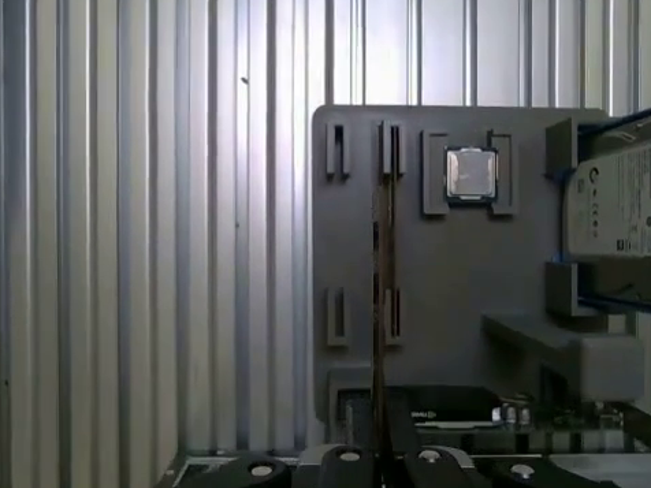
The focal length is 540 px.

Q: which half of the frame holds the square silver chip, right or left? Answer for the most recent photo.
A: right
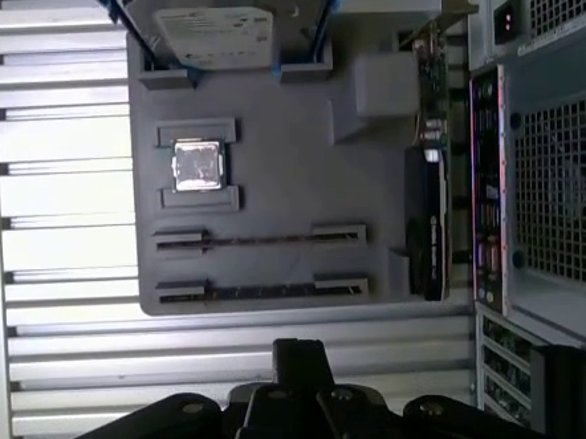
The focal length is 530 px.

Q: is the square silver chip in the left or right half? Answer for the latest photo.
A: left
